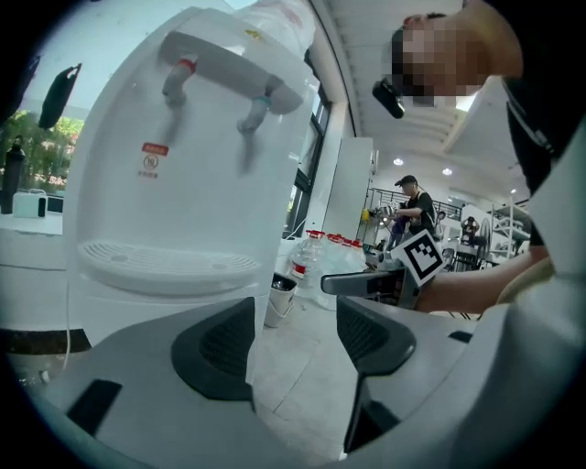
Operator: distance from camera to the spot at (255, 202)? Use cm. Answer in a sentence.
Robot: Measured from the camera, the spot at (255, 202) is 20.6 centimetres away.
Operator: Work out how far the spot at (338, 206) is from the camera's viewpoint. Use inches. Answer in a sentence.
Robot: The distance between the lens and the spot at (338, 206) is 63.8 inches.
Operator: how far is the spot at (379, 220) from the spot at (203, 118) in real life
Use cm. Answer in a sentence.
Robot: Between the spot at (203, 118) and the spot at (379, 220), the distance is 196.3 centimetres.
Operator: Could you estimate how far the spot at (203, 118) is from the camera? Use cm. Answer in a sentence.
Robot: From the lens, the spot at (203, 118) is about 13.5 centimetres away.
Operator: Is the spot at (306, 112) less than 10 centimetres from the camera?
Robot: no
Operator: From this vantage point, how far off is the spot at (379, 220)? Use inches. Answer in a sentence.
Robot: In this image, the depth of the spot at (379, 220) is roughly 65.7 inches.
